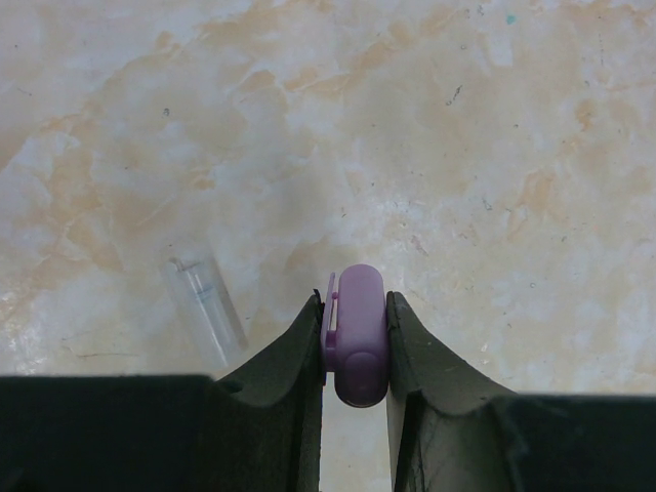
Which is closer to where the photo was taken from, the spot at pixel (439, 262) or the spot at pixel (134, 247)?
spot at pixel (134, 247)
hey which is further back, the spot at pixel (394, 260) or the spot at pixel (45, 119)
spot at pixel (394, 260)
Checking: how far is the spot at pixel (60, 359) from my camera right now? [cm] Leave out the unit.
16.4
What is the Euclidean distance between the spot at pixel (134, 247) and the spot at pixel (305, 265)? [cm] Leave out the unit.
6.4
